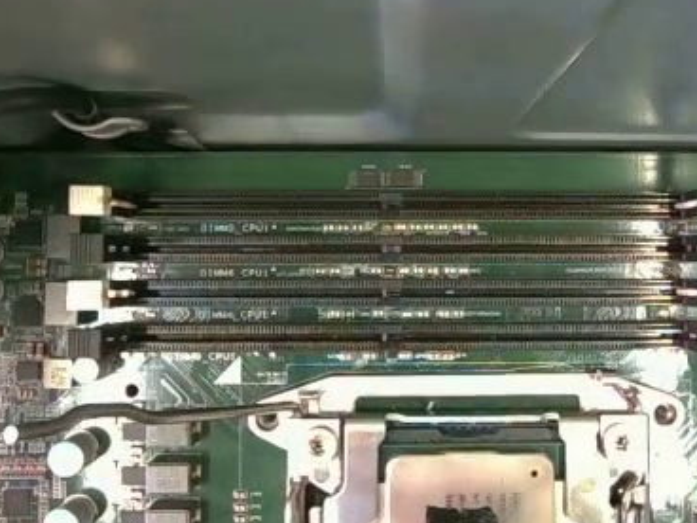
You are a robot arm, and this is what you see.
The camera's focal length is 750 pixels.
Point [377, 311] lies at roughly 0.178 metres from the camera.
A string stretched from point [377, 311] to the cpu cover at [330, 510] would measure 0.046 metres.
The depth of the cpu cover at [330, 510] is 0.173 metres.
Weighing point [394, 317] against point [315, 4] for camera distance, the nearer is point [315, 4].
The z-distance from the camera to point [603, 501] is 0.169 metres.
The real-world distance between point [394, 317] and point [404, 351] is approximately 0.008 metres.
